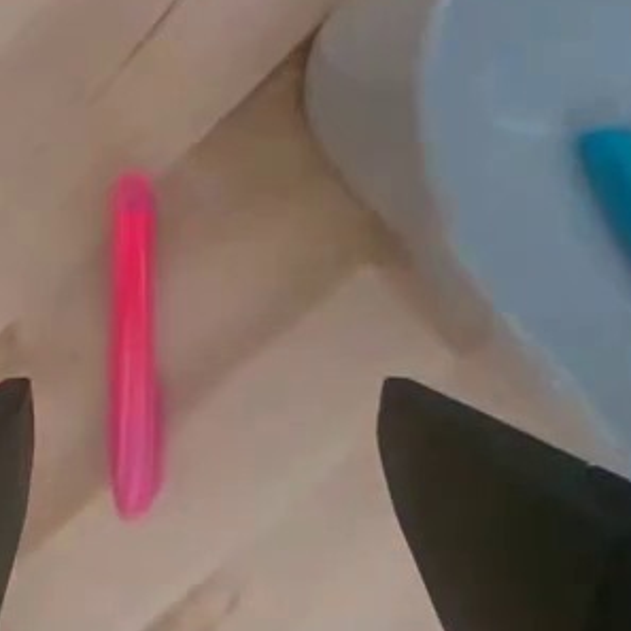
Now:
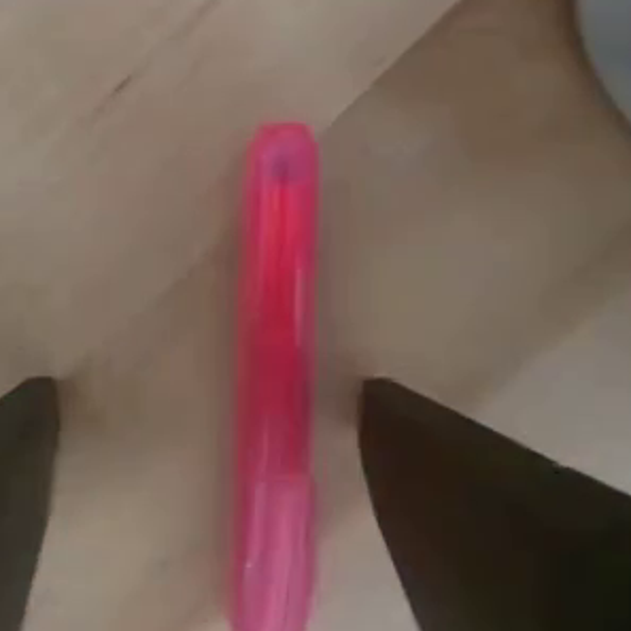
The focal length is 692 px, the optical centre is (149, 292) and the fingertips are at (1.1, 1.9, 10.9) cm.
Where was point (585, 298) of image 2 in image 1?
[324, 283]
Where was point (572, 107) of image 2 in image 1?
[308, 165]
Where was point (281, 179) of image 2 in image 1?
[131, 210]
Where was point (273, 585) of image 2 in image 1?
[134, 468]
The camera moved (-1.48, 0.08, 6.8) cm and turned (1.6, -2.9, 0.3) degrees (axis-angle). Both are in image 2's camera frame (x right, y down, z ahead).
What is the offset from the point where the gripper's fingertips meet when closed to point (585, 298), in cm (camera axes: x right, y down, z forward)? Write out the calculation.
In image 1: (324, 283)
Lens distortion: small
With the camera's turn undone = (324, 283) rotated by (-1.6, 2.9, -0.3) degrees = (362, 301)
Parallax in x = 362 - 585 = -223 px
Pixels from centre = 362 - 149 = 213 px
Depth = (focal length * move right - pixels from centre * move ahead) / parallax = (692 * (-1.48) - 213 * 6.8) / (-223) = (-1024.16 - 1448.4) / (-223) = -2472.56 / (-223) = 11.1 cm
Right of the camera = (x - centre x) * depth / focal length = (585 - 149) * 11.1 / 692 = 7.0 cm
Down from the camera = (y - centre y) * depth / focal length = (298 - 292) * 11.1 / 692 = 0.1 cm
From the fingertips = (right, down, depth) - fingertips = (7.0, 0.1, 11.1) - (1.1, 1.9, 10.9) = (5.9, -1.8, 0.2) cm
Between the fingers? no
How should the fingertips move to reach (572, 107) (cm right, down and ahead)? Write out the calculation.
In image 1: (308, 165)
Lens distortion: small
With the camera's turn undone = (308, 165) rotated by (-1.6, 2.9, -0.3) degrees = (344, 182)
Parallax in x = 344 - 572 = -228 px
Pixels from centre = 344 - 149 = 195 px
Depth = (focal length * move right - pixels from centre * move ahead) / parallax = (692 * (-1.48) - 195 * 6.8) / (-228) = (-1024.16 - 1326) / (-228) = -2350.16 / (-228) = 10.3 cm
Right of the camera = (x - centre x) * depth / focal length = (572 - 149) * 10.3 / 692 = 6.3 cm
Down from the camera = (y - centre y) * depth / focal length = (107 - 292) * 10.3 / 692 = -2.8 cm
From the fingertips = (right, down, depth) - fingertips = (6.3, -2.8, 10.3) - (1.1, 1.9, 10.9) = (5.2, -4.7, -0.6) cm
Between the fingers? no
